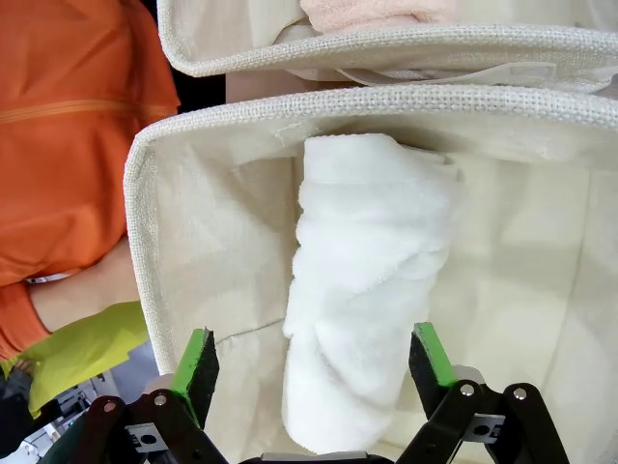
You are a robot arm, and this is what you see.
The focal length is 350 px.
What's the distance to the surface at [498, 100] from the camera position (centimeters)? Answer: 6.5cm
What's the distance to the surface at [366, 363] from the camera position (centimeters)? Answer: 18.1cm
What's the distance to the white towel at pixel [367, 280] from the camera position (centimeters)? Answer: 16.4cm
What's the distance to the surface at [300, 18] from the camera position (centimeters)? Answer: 20.2cm
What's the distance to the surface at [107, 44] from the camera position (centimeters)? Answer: 29.9cm
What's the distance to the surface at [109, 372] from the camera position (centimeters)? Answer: 291.5cm
